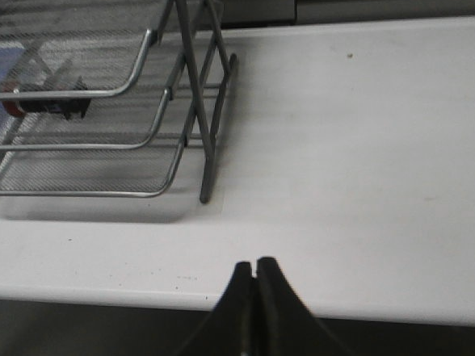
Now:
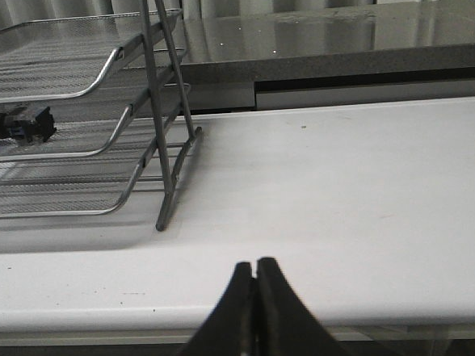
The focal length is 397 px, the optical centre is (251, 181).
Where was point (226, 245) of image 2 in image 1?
[269, 224]
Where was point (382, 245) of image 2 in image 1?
[423, 235]
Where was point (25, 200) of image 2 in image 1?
[69, 156]
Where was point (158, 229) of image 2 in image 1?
[202, 202]
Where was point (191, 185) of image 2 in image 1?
[230, 141]
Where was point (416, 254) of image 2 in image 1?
[456, 249]
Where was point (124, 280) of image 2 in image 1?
[177, 261]
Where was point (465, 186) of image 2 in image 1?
out of view
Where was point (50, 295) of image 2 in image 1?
[112, 274]
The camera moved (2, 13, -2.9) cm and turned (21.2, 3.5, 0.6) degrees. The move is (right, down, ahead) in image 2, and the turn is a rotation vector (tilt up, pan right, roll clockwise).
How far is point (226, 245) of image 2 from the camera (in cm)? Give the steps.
Same point in image 1: (269, 224)
Lens distortion: small
With the camera's turn undone = (269, 224) rotated by (-21.2, -3.5, -0.6) degrees = (246, 386)
Parallax in y = 386 − 245 = 141 px
Pixels from centre = 386 − 181 = 205 px
Depth = (focal length × move down − pixels from centre × move ahead) ÷ parallax = (397 × 13 − 205 × (-2.9)) ÷ 141 = (5161 − (-594.5)) ÷ 141 = 5755.5 ÷ 141 = 40.8 cm
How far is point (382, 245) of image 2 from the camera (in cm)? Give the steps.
Same point in image 1: (423, 235)
Lens distortion: small
With the camera's turn undone = (423, 235) rotated by (-21.2, -3.5, -0.6) degrees = (416, 395)
Parallax in y = 395 − 245 = 150 px
Pixels from centre = 395 − 181 = 214 px
Depth = (focal length × move down − pixels from centre × move ahead) ÷ parallax = (397 × 13 − 214 × (-2.9)) ÷ 150 = (5161 − (-620.6)) ÷ 150 = 5781.6 ÷ 150 = 38.5 cm
